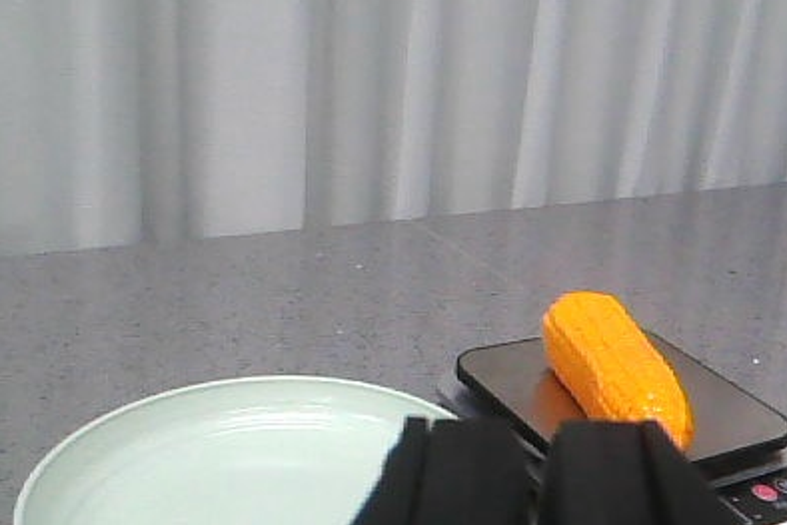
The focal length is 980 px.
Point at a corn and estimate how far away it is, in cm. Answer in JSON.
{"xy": [604, 358], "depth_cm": 46.8}
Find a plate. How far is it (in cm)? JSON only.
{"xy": [182, 518], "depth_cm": 41.7}
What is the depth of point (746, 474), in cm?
46.4
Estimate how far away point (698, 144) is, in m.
1.049
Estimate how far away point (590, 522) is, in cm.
9.6
